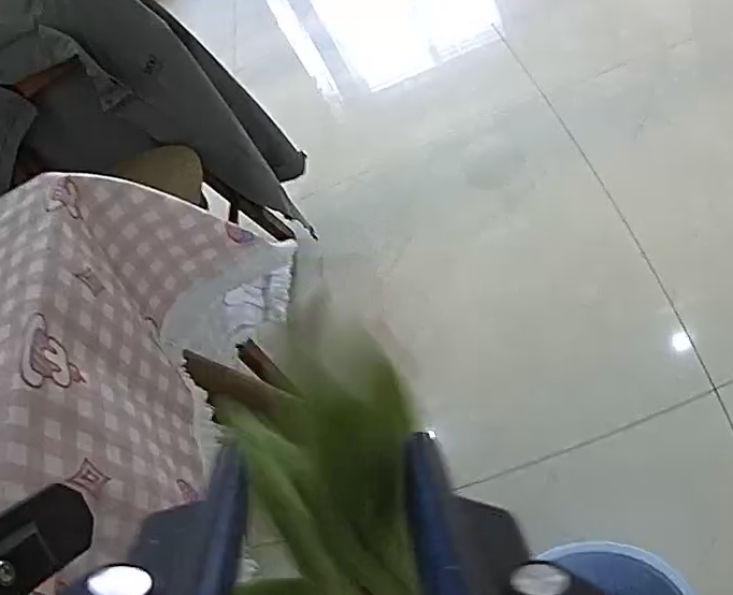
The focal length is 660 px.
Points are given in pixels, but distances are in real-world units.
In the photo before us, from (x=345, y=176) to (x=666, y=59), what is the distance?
796mm

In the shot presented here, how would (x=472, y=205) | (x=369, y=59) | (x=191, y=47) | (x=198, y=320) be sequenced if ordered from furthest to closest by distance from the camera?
1. (x=369, y=59)
2. (x=472, y=205)
3. (x=191, y=47)
4. (x=198, y=320)

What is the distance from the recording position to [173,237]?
1.883ft

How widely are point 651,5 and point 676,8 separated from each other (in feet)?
0.214

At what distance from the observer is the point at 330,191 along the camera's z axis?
1.501m

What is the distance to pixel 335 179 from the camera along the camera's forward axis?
4.977 ft

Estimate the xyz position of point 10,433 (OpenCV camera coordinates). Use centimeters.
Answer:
(-19.4, 7.5, 32.0)

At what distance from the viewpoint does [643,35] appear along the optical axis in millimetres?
1386

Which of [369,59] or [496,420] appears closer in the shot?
[496,420]

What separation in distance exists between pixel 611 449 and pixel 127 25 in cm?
96.6

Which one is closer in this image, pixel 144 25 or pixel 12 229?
pixel 12 229

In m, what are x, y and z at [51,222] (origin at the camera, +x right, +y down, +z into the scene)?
(-0.228, -0.054, 0.439)

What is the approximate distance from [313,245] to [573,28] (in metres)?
0.855

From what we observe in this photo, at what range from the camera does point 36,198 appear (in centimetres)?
47.0

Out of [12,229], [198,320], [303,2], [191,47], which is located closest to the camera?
[12,229]

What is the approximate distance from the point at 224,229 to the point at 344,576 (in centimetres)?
49.4

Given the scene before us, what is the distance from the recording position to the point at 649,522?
812 mm

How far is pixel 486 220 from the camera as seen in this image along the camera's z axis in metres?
1.256

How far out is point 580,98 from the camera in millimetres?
1348

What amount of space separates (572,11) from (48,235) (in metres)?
1.522

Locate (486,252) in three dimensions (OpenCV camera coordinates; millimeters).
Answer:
(222, -82, 1209)

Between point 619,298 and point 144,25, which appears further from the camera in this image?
point 619,298

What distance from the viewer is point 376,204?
1.407m
